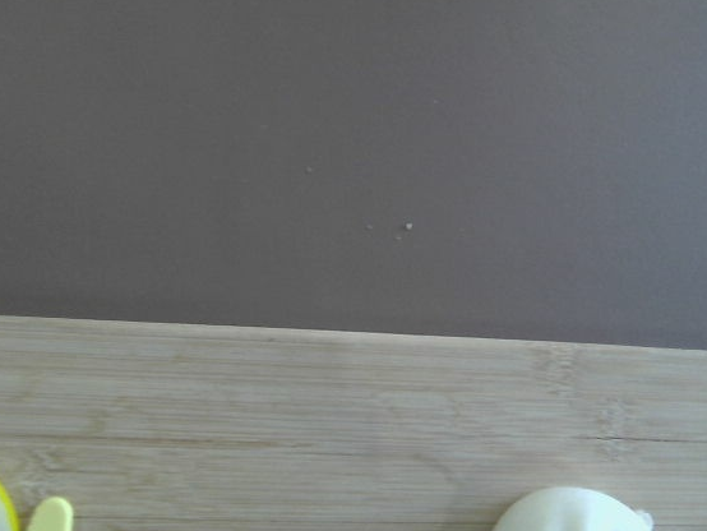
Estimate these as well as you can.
how far is the spot at pixel (633, 485) from the spot at pixel (485, 361) in real life
I need it in inches. Just the number.
2.8

the camera and the spot at pixel (334, 139) less than 20 in apart? (Y/N)
Y.

What's the camera's distance to the spot at pixel (452, 490)? I need it in inches. Just the number.
8.1

